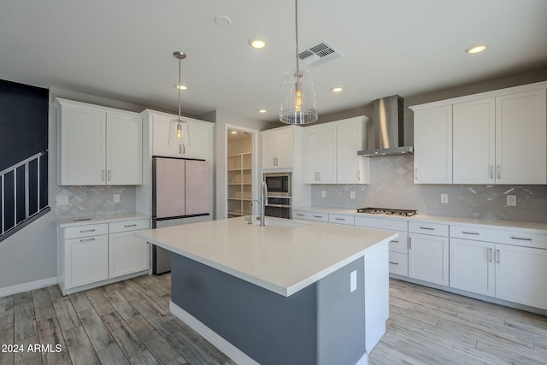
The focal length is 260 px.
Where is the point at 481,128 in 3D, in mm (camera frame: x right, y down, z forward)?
(2402, -621, 3035)

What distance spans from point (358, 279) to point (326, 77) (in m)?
2.29

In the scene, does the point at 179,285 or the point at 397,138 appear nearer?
the point at 179,285

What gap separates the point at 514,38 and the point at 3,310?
216 inches

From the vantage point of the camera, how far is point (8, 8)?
1838 mm

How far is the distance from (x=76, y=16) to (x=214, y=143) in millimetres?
2649

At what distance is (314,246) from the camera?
1.75 metres

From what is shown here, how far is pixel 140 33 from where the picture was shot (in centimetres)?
216

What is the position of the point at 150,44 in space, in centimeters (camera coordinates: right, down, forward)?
(-109, -122, 234)

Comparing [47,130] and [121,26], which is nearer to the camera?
[121,26]

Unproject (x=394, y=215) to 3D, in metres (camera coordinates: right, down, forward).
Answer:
(1.60, 0.44, 3.48)

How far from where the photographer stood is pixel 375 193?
4.20 meters

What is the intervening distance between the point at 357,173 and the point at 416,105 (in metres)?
1.24

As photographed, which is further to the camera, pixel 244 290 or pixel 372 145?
pixel 372 145

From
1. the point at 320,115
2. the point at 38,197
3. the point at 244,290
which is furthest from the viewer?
the point at 320,115

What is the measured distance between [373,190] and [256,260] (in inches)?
128

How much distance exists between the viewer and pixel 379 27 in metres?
2.11

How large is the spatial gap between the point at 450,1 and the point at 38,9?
288 cm

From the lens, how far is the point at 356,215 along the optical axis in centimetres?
378

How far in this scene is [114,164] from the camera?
11.9 feet

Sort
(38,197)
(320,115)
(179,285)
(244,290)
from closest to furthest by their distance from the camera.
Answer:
(244,290) → (179,285) → (38,197) → (320,115)

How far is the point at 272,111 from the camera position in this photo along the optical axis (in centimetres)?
456

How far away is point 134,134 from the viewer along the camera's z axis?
382 centimetres
